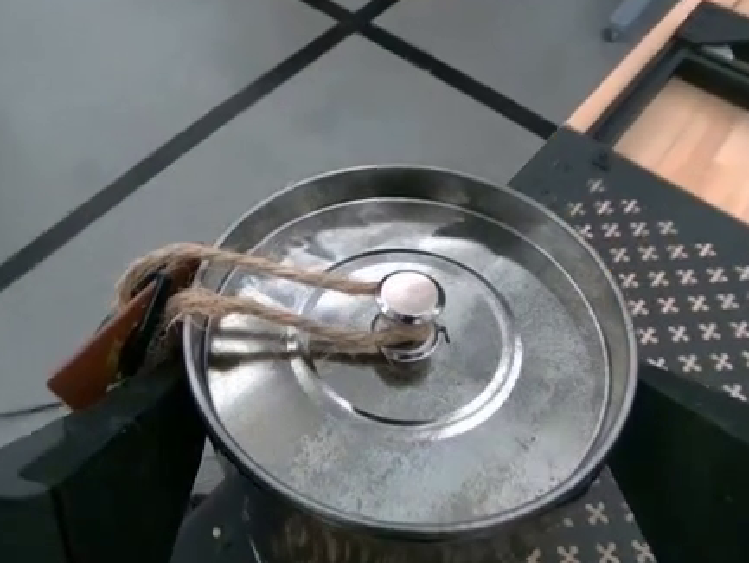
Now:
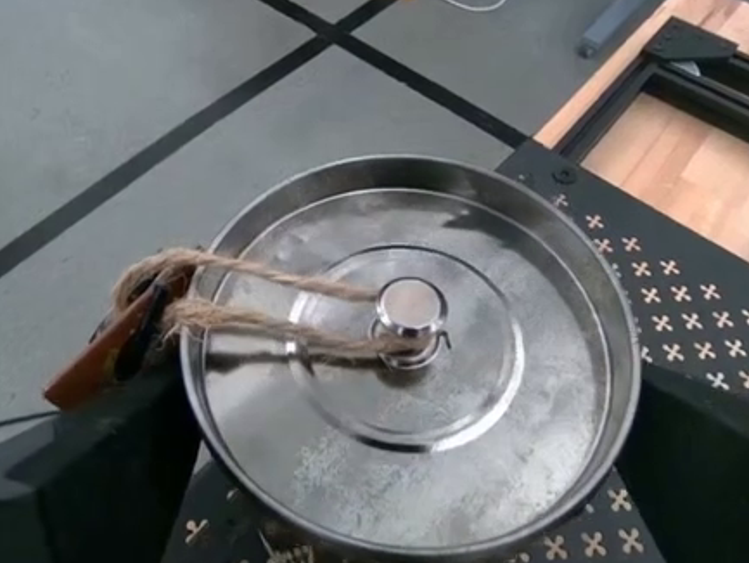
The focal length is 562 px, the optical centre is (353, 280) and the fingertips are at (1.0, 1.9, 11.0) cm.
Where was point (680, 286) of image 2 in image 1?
[716, 268]
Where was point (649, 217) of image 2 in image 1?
[683, 201]
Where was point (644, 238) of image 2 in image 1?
[679, 221]
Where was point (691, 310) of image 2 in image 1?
[727, 291]
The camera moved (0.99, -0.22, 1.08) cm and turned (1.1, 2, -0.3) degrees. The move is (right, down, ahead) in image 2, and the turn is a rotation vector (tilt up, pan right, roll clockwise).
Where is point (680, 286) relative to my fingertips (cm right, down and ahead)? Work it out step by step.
Same point in image 1: (716, 268)
Lens distortion: small
Corrected for the turn = (716, 268) rotated by (-1.1, -2, 0.3) degrees = (689, 281)
Parallax in x = 689 - 680 = 9 px, too small to triangulate
Depth by eye ~ 20.7 cm
Right of the camera ~ 12.2 cm
Down from the camera ~ 0.2 cm
Offset = (right, down, depth) - fingertips = (12.2, 0.2, 20.7) - (1.0, 1.9, 11.0) = (11.2, -1.7, 9.7) cm
Is that point where the fingertips would close? no
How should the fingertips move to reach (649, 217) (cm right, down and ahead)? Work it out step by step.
Same point in image 1: (683, 201)
Lens distortion: small
Corrected for the turn = (683, 201) rotated by (-1.1, -2, 0.3) degrees = (657, 215)
Parallax in x = 657 - 649 = 8 px, too small to triangulate
Depth by eye ~ 22.3 cm
Right of the camera = (x - centre x) * depth / focal length = (649 - 353) * 22.3 / 562 = 11.7 cm
Down from the camera = (y - centre y) * depth / focal length = (217 - 280) * 22.3 / 562 = -2.5 cm
Offset = (right, down, depth) - fingertips = (11.7, -2.5, 22.3) - (1.0, 1.9, 11.0) = (10.7, -4.4, 11.3) cm
Is that point where the fingertips would close? no
